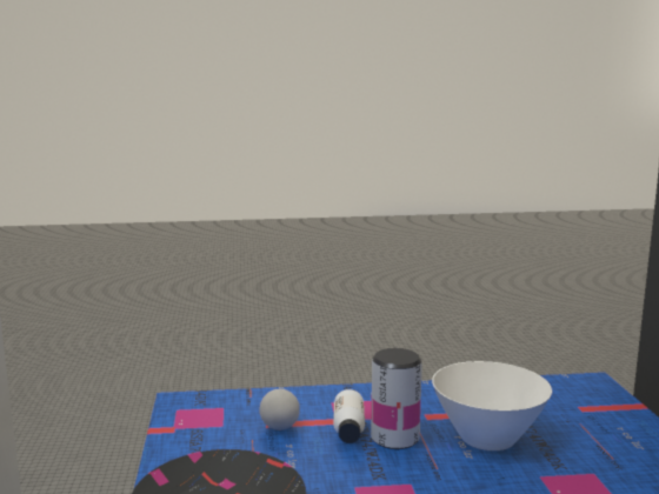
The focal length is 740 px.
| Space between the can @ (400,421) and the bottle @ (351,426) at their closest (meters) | 0.009 |
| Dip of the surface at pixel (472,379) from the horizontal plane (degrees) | 64 |
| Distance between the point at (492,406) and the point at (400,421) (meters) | 0.165 |
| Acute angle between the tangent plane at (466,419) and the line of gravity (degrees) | 27 |
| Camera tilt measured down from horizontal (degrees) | 14 |
